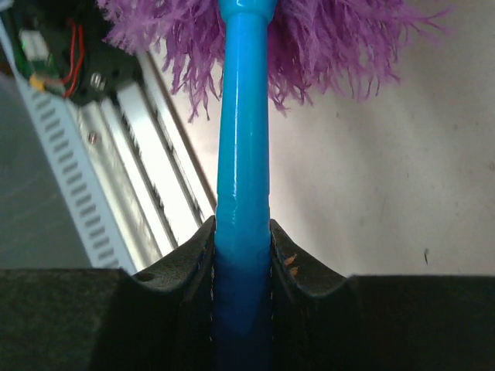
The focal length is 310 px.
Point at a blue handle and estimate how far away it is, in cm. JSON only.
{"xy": [241, 284], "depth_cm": 10.1}
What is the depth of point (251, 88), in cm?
11.9
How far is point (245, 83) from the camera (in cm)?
12.0
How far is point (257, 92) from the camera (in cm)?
12.0
